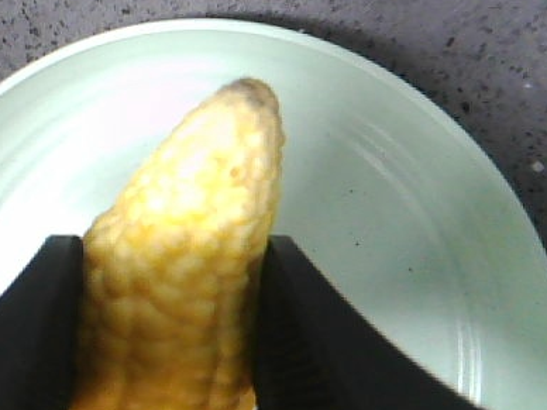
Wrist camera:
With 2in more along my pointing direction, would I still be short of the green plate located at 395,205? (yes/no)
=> Yes.
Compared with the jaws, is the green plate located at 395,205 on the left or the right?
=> right
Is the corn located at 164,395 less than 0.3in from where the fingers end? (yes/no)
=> No.
